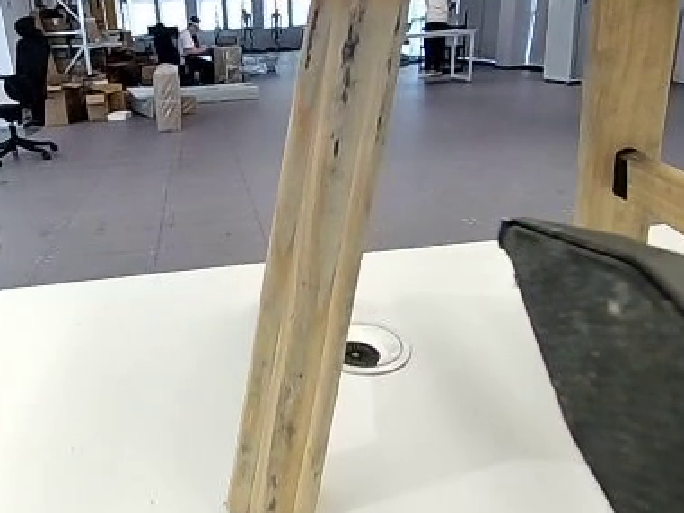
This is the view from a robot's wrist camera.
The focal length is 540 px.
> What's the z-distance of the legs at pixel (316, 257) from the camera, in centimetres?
It's 21 cm away.
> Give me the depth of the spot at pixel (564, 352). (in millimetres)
Looks like 81 mm.
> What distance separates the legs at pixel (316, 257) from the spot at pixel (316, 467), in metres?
Approximately 0.09 m.
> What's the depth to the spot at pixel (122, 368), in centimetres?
34 cm.
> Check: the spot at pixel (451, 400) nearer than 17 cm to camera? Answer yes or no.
no
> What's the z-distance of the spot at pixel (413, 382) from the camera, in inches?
Looks like 13 in.
